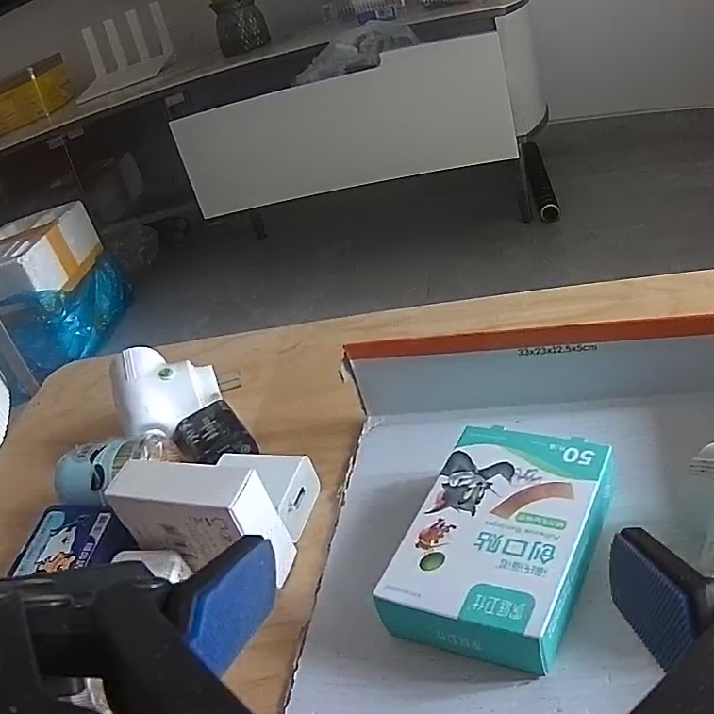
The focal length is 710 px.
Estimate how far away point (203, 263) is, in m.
1.461
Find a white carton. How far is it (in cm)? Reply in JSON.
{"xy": [189, 507], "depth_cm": 27.2}
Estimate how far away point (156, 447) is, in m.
0.328
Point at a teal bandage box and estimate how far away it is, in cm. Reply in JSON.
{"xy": [492, 559], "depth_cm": 24.9}
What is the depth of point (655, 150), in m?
1.463
